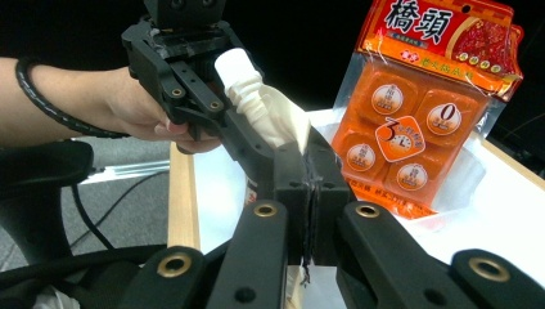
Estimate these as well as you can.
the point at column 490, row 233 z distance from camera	35.4 centimetres
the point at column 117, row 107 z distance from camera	22.5 centimetres
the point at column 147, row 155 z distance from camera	151.5 centimetres
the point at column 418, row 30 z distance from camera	31.7 centimetres
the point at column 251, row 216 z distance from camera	7.0 centimetres
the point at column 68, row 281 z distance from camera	35.3 centimetres
